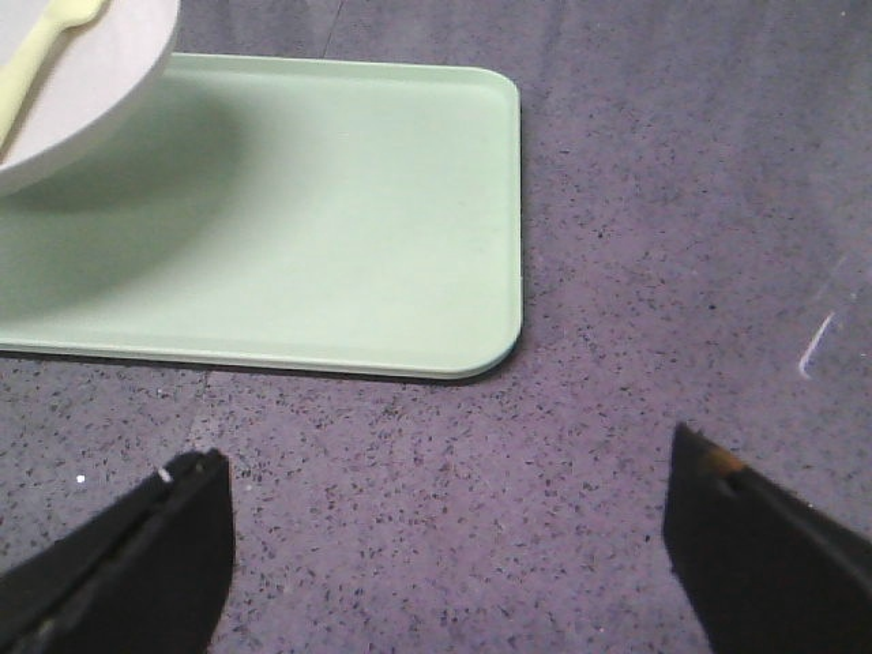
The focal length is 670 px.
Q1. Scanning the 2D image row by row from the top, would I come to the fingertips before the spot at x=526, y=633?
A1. Yes

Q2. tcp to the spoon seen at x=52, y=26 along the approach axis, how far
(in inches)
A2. About 9.9 inches

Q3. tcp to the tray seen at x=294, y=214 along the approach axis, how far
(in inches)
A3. About 10.7 inches

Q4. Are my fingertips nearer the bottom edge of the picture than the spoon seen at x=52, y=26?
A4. Yes

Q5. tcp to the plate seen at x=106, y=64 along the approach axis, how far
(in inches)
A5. About 9.2 inches

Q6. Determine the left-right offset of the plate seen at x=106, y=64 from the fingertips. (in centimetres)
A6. 15.5 centimetres left

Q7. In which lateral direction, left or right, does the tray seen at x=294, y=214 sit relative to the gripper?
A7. Left

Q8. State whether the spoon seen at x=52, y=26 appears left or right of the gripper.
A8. Left

